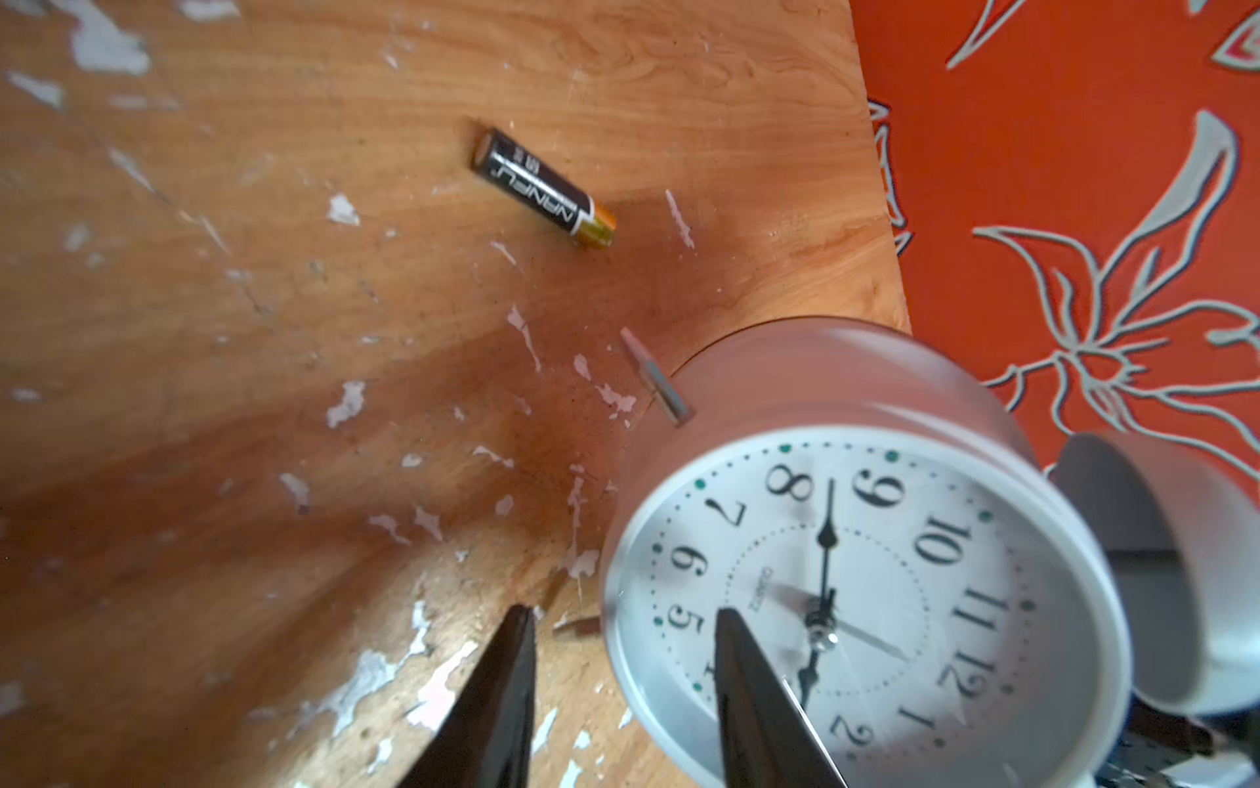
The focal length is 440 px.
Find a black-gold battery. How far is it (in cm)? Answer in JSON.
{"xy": [505, 162], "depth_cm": 12.9}
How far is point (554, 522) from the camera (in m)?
0.144
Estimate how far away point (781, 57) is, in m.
0.309
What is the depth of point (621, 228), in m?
0.179
